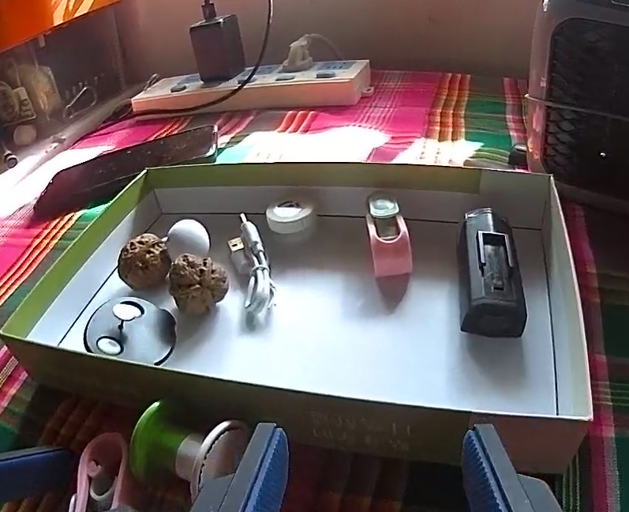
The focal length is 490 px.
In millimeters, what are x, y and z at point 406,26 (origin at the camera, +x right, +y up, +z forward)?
(100, 274, 525)

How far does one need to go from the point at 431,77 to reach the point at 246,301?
36.8 centimetres

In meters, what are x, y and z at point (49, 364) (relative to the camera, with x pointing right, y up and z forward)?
(-0.118, -0.043, 0.187)

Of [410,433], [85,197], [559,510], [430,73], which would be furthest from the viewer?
[430,73]

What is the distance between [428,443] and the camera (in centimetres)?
14.2

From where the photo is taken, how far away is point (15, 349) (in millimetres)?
191

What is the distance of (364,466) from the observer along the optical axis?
0.511 feet

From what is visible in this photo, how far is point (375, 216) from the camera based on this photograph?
234 millimetres

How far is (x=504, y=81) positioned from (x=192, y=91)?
0.32 m

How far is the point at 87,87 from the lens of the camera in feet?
1.95

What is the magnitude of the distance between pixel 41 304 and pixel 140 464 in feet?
0.38

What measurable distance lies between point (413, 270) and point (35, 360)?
18.4 centimetres

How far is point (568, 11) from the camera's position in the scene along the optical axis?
20.6cm

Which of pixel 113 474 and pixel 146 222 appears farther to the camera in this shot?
pixel 146 222

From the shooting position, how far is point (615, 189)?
23.3 centimetres

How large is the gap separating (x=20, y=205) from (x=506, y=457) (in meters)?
0.44

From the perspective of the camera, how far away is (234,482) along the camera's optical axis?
9.1cm

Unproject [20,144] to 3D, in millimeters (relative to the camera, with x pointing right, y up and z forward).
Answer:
(-393, 158, 551)

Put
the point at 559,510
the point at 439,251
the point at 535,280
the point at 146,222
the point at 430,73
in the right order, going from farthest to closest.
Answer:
the point at 430,73
the point at 146,222
the point at 439,251
the point at 535,280
the point at 559,510

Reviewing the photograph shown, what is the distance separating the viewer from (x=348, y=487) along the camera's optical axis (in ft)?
0.49

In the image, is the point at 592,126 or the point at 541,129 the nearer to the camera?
the point at 592,126

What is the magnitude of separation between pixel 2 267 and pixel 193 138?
0.608 feet

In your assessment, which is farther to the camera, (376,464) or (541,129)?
(541,129)
